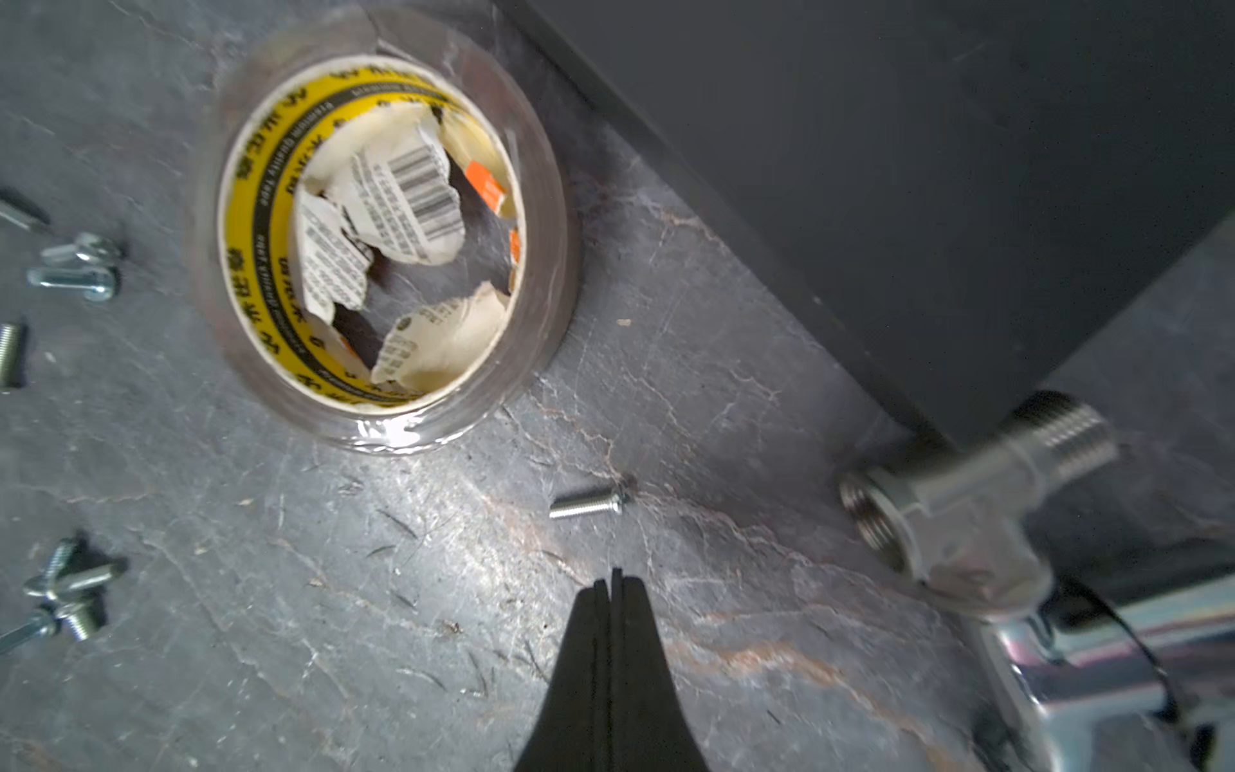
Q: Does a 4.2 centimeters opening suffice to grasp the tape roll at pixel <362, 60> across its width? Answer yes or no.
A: No
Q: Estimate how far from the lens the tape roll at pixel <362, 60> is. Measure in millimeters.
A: 102
